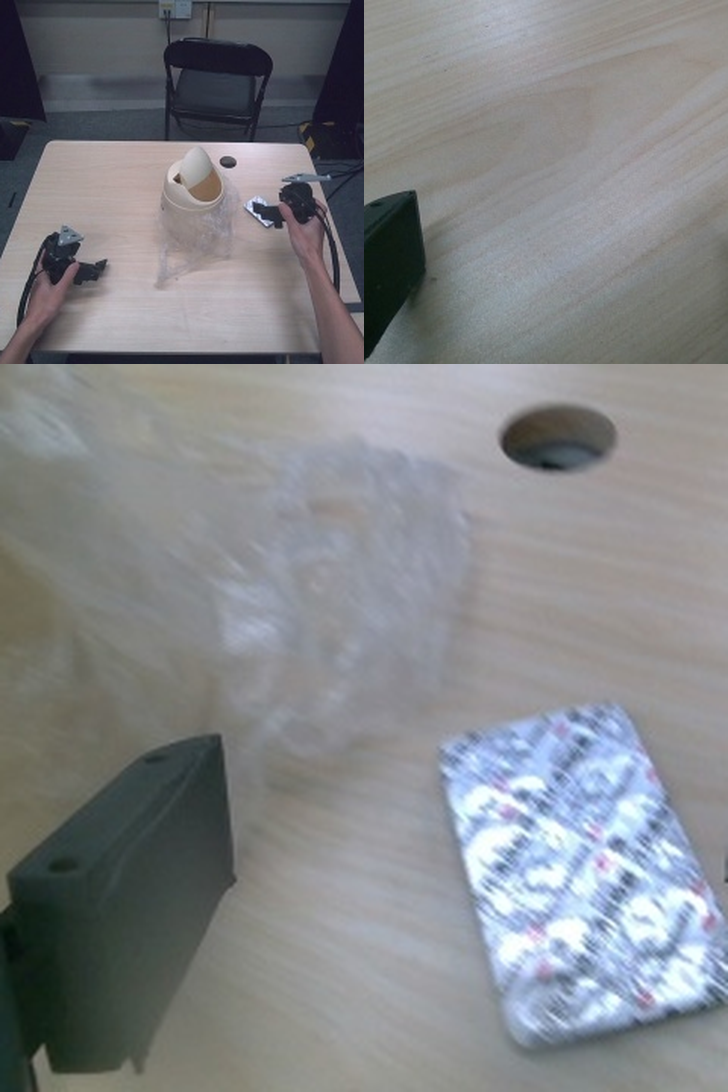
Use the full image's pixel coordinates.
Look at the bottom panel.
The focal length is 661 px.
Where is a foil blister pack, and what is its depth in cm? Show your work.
Location: (583, 875)
Endpoints: (550, 715), (631, 1027)
Apparent span = √((631 − 550)² + (1027 − 715)²) = 322 px
True span ≈ 8.6 cm
Distance = focal length × true span / apparent span = 661 × 8.6 / 322 = 17.7 cm
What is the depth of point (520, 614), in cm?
23.1
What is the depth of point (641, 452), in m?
0.272
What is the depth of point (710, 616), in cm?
22.1
